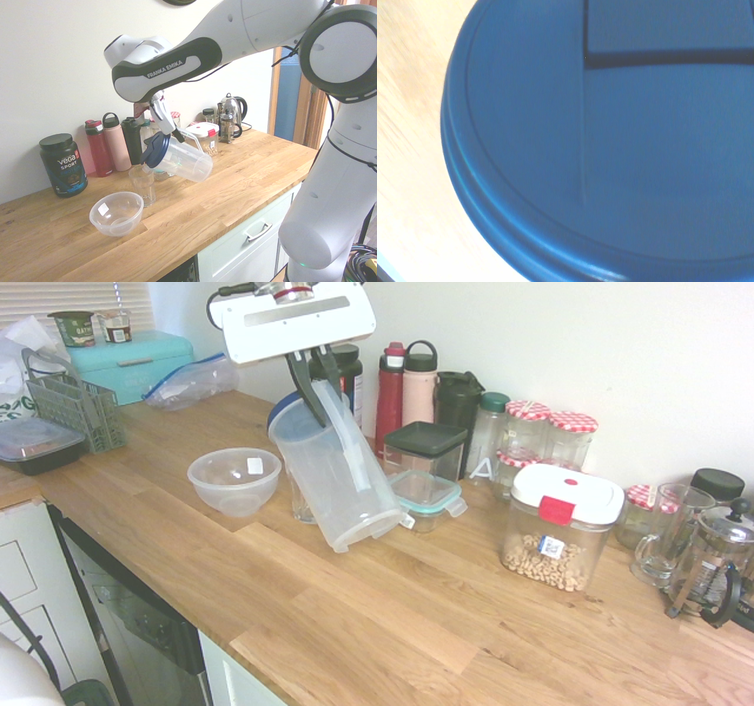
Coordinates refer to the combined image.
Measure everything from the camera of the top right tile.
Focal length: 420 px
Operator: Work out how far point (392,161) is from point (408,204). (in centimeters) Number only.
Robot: 4.6
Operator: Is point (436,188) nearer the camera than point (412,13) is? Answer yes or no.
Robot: no
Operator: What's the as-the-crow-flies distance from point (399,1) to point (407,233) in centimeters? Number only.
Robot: 21.1
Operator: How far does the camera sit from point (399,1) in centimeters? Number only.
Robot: 30.6
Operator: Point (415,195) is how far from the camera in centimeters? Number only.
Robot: 38.0
